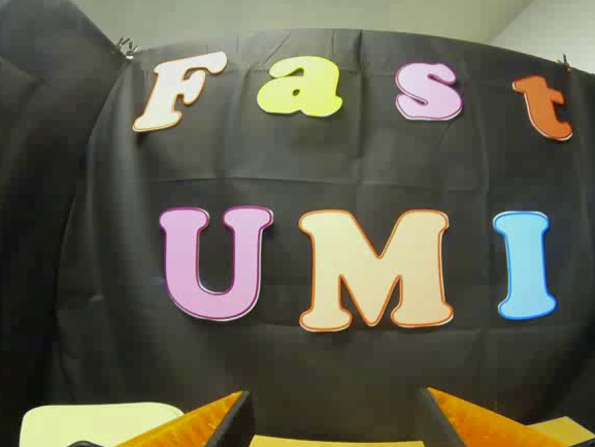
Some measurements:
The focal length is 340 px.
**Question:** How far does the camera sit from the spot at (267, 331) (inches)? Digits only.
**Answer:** 26.4

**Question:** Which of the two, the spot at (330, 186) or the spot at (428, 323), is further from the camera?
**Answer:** spot at (330, 186)

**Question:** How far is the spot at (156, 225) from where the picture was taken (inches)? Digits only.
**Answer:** 29.8

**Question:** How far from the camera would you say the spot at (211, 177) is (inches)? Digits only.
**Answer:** 30.2

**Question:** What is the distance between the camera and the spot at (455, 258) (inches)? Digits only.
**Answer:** 25.3

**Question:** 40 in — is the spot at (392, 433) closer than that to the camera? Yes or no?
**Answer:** Yes

